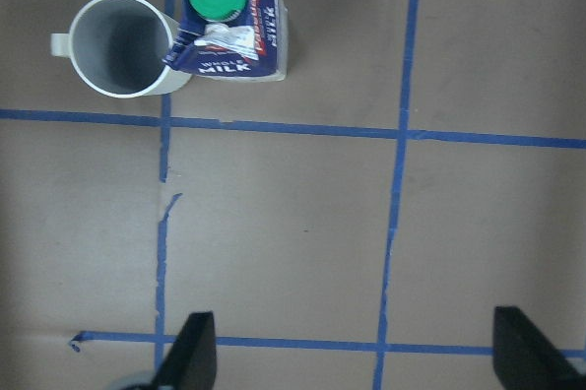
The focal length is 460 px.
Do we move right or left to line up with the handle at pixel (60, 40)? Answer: Left
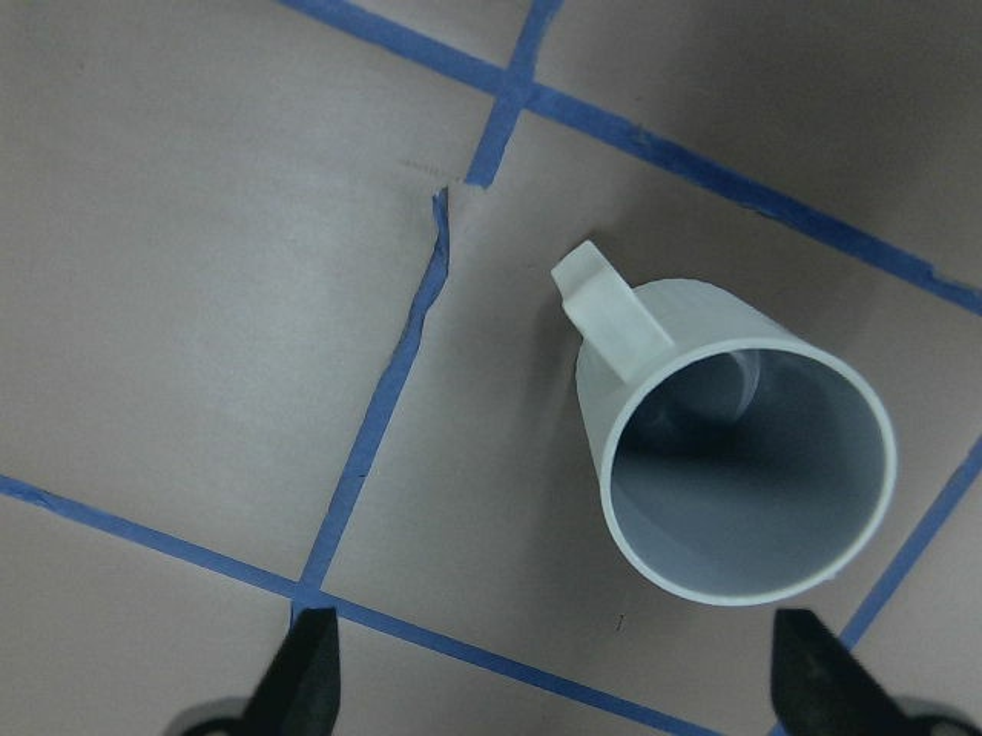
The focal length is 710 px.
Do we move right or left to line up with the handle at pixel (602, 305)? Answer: Right
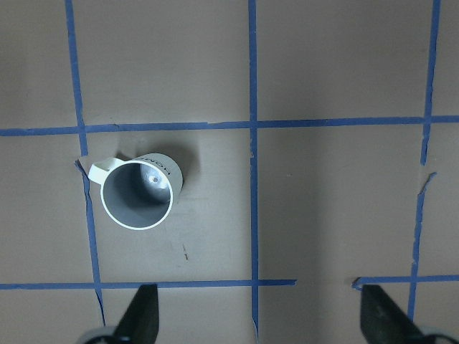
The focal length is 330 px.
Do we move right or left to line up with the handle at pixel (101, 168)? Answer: Left
